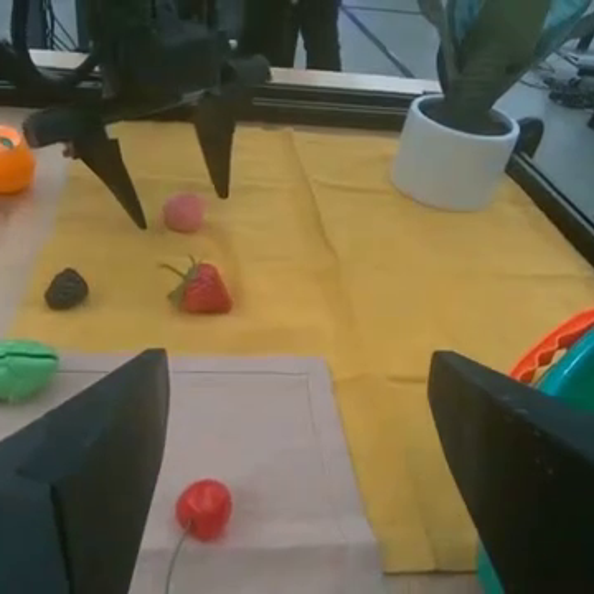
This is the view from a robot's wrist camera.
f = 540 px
Suppose the strawberry near (203, 289) stays put and the dark berry near (66, 289) gets nudged away from it. Seen from the camera, does the dark berry near (66, 289) slide left or right? left
If the dark berry near (66, 289) were pulled directly toward the strawberry near (203, 289), would it move to the left or right in the image? right
